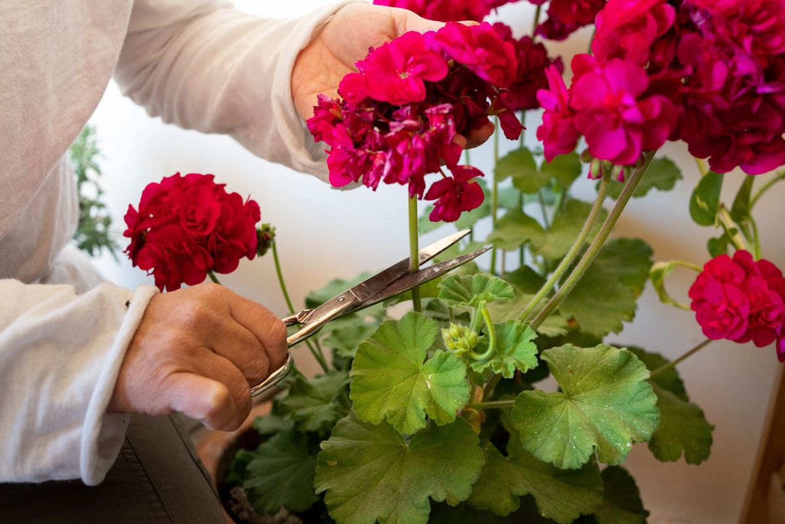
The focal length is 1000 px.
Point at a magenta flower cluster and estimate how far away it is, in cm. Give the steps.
Position in the image: (419, 114)
Opposite edges: (330, 175), (513, 48)
Size in pixels = √((513 - 330)² + (175 - 48)²) = 223 px
Physical size ≈ 11.2 cm
Depth = focal length · physical size / size in pixels = 1000 · 11.2 / 223 = 50.2 cm
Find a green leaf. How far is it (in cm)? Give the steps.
Position in the image: (588, 407)
Opposite edges: (521, 437), (646, 382)
Size in pixels = √((646 - 521)² + (437 - 382)²) = 137 px
Physical size ≈ 7.5 cm
Depth = focal length · physical size / size in pixels = 1000 · 7.5 / 137 = 54.7 cm
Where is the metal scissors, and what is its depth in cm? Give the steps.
Position in the image: (368, 298)
Opposite edges: (250, 390), (470, 232)
Size in pixels = √((470 - 250)² + (390 - 232)²) = 271 px
Physical size ≈ 15.9 cm
Depth = focal length · physical size / size in pixels = 1000 · 15.9 / 271 = 58.7 cm
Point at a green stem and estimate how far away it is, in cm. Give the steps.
Position in the image: (596, 242)
Opposite edges: (536, 328), (654, 152)
Size in pixels = √((654 - 536)² + (328 - 152)²) = 212 px
Physical size ≈ 11.5 cm
Depth = focal length · physical size / size in pixels = 1000 · 11.5 / 212 = 54.2 cm
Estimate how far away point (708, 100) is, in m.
0.464
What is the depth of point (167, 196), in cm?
58.0
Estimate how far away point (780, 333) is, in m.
0.614
